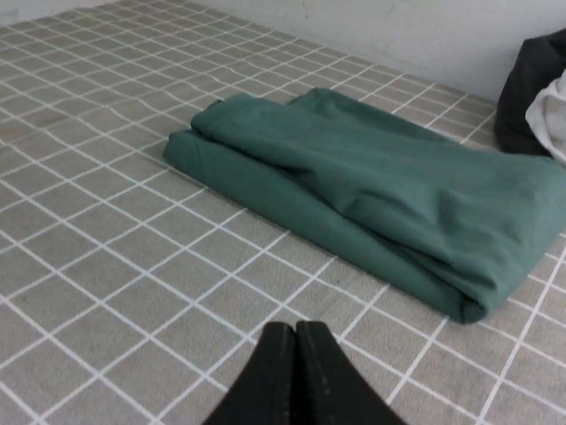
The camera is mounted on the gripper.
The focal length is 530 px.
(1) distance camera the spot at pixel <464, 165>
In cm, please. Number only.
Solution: 48.9
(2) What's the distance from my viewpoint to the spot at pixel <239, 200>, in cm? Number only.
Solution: 49.3
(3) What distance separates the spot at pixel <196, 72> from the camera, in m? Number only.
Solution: 0.741
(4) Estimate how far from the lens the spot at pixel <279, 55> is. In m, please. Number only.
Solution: 0.828
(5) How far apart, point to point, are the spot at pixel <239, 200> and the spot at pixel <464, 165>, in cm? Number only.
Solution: 20.8
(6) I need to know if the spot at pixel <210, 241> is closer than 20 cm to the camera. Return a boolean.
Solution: False
